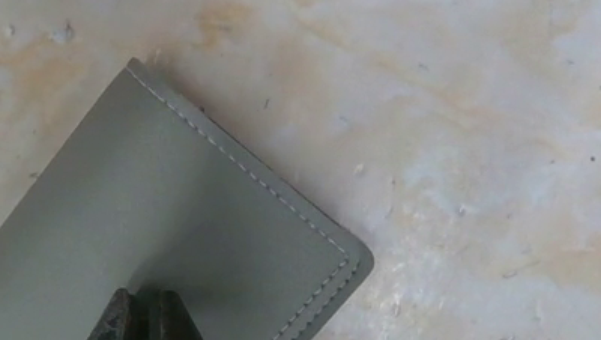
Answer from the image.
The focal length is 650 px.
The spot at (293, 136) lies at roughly 17.1cm from the camera.
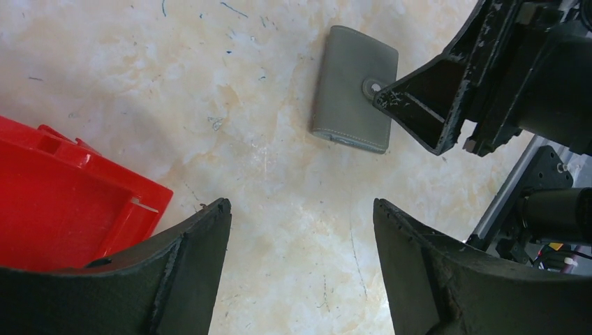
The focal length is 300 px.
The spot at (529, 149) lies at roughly 38.9cm from the camera.
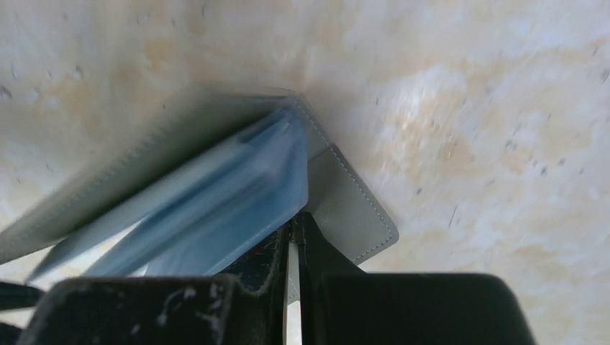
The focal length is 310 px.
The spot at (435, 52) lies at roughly 12.4cm from the camera.
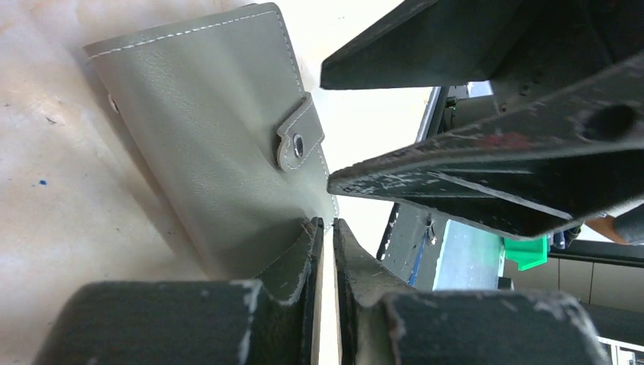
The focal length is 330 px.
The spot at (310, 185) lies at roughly 14.9cm from the camera.
